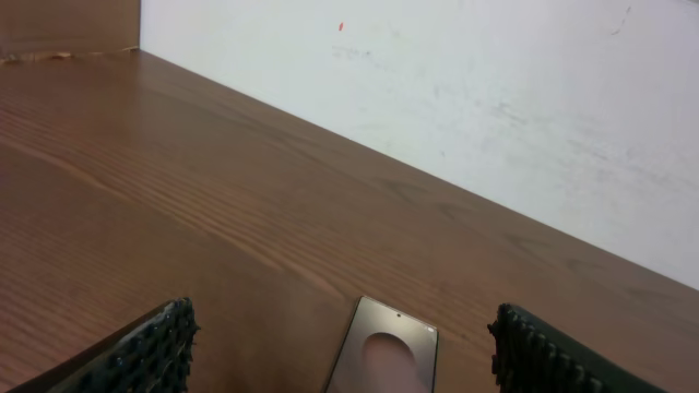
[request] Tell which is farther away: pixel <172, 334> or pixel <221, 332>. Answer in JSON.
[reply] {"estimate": "pixel <221, 332>"}
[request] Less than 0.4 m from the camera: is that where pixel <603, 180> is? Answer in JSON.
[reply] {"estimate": false}
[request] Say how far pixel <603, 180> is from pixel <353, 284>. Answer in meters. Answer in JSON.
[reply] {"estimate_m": 0.469}
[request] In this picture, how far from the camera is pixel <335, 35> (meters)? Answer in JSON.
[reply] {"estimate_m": 0.546}
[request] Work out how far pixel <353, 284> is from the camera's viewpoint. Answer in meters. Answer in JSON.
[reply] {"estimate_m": 0.339}
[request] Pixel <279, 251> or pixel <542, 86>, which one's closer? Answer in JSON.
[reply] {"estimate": "pixel <279, 251>"}
